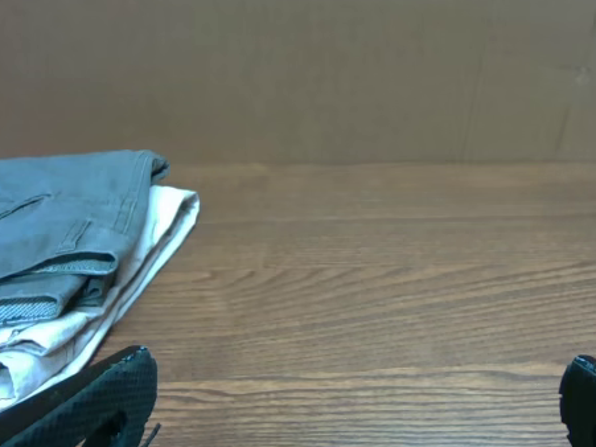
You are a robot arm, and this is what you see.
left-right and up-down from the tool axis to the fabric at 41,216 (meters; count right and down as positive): (-0.242, 0.066)
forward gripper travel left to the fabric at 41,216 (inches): 8.5
